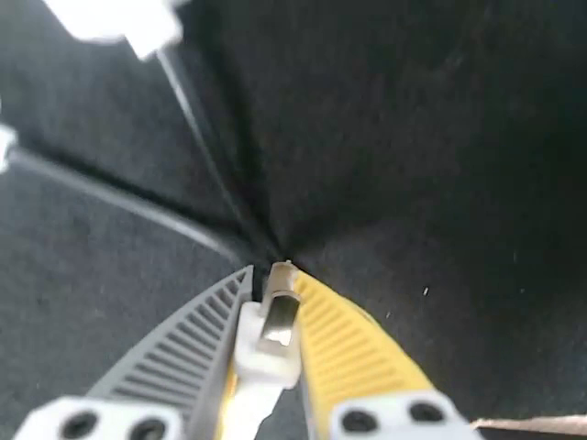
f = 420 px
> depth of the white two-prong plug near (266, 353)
9.8cm
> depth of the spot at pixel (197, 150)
12.3cm
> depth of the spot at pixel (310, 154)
12.2cm
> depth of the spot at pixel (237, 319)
10.7cm
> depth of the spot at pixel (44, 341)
15.1cm
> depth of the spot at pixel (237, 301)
11.0cm
